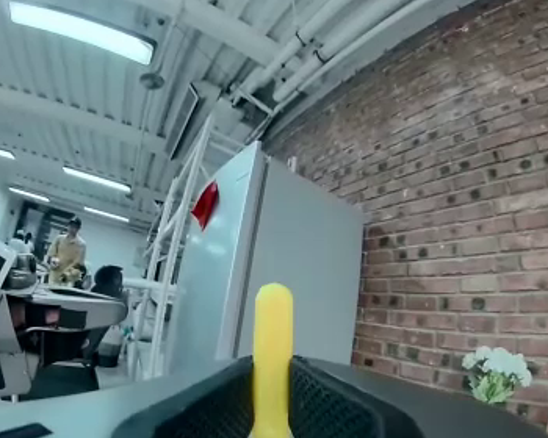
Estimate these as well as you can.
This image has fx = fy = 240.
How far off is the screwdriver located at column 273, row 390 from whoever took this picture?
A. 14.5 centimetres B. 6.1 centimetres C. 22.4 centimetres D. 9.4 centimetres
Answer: D
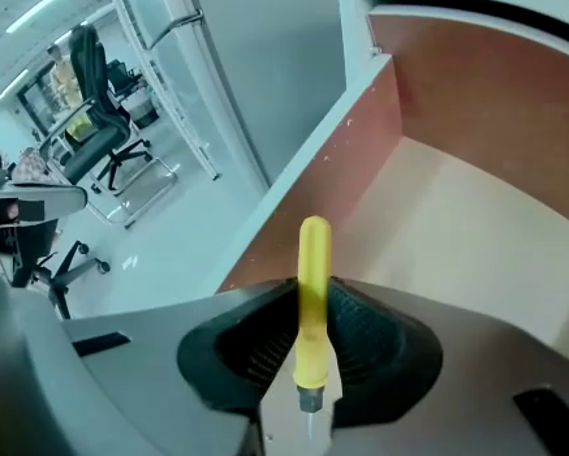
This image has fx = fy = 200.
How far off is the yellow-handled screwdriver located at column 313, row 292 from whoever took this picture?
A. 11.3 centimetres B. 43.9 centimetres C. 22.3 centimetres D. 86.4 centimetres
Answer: A
